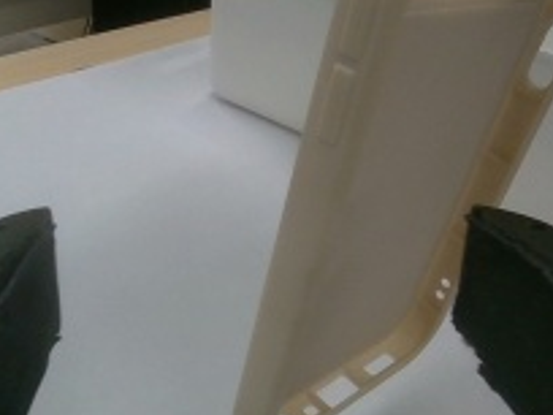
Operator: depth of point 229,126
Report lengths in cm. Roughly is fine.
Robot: 38
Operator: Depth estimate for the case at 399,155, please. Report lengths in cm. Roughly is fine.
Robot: 14
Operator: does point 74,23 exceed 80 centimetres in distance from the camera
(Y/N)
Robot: Y
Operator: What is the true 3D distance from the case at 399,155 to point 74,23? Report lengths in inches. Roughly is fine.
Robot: 71
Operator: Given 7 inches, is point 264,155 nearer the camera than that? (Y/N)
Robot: N
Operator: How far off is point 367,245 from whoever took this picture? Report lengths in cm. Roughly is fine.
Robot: 15
